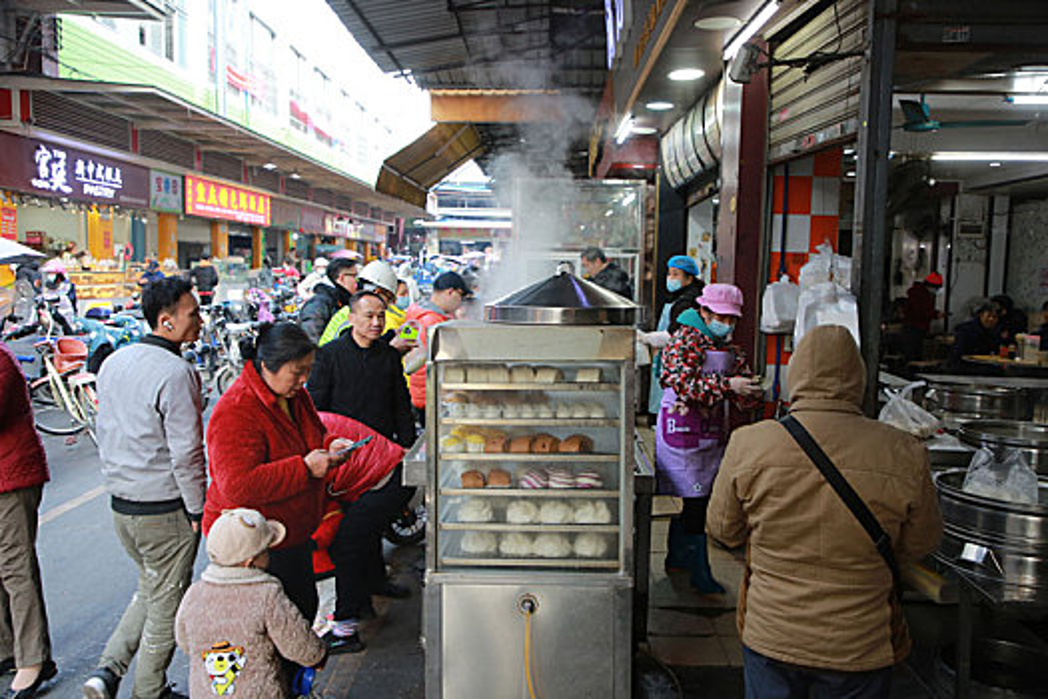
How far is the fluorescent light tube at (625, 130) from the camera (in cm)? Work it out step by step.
Opposite edges: (631, 115), (617, 143)
Physical size ≈ 37.1 cm
Apparent size = sqrt((631 - 617)^2 + (143 - 115)^2) = 31 px
Focal length ≈ 740 px
Depth = focal length * physical size / apparent size = 740 * 37.1 / 31 = 885.6 cm
